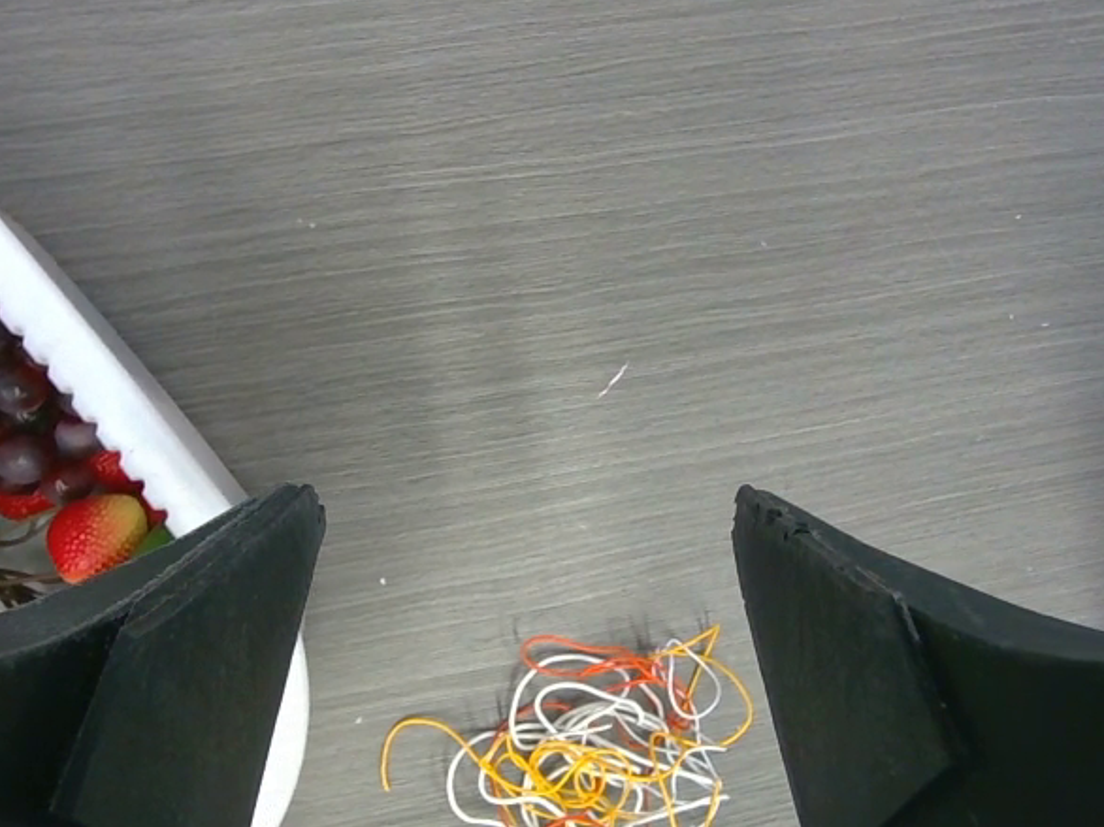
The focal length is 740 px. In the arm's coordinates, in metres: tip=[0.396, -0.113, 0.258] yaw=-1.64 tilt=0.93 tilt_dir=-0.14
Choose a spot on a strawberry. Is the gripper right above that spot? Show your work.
Strawberry: pixel (97, 534)
Going straight down, the gripper lands at: (483, 465)
Offset right in the picture ≈ -0.158 m
Offset up in the picture ≈ -0.026 m
Picture right, in the arm's axes = (cos(yaw), sin(yaw)) = (cos(-1.64), sin(-1.64)) = (-0.069, -0.998)
Picture up, in the arm's axes = (-sin(yaw), cos(yaw)) = (0.998, -0.069)
Move = offset right · picture right + offset up · picture up = -0.158 · (-0.069, -0.998) + (-0.026) · (0.998, -0.069) = (-0.015, 0.159) m
Goal = tip + move = (0.396, -0.113) + (-0.015, 0.159) = (0.381, 0.046) m
Distance to move = √((-0.015)² + 0.159²) = 0.160 m
Lined up (within 0.02 m)? 0.160 ≥ 0.02, so no
